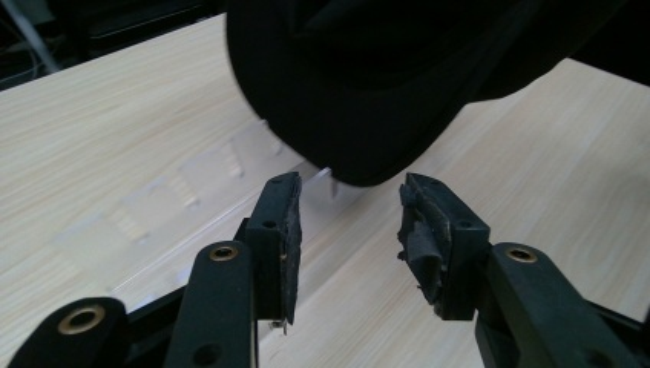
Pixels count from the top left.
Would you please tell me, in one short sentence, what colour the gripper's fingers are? The gripper's fingers are black.
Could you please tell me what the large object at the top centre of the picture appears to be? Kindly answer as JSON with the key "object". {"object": "cap with a curved brim"}
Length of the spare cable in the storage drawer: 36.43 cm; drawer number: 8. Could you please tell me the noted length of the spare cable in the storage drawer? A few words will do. 36.43 cm
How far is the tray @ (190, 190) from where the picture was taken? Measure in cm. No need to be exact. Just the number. 22
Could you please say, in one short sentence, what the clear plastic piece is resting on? The clear plastic piece is resting on a wood-grain tabletop.
